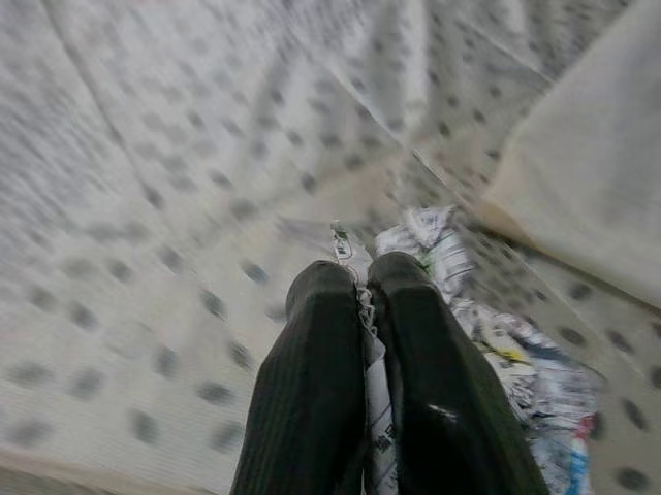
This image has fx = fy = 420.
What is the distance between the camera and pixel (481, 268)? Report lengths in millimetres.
Looks like 137 millimetres.

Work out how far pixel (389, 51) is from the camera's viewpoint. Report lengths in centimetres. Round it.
The camera is 20 centimetres from pixel (389, 51).

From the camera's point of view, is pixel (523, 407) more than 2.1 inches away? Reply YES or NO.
YES.

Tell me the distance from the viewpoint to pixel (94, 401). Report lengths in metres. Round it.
0.11 metres from the camera.

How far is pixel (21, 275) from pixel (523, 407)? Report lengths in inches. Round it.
About 6 inches.

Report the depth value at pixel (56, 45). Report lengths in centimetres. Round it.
Its depth is about 18 centimetres.

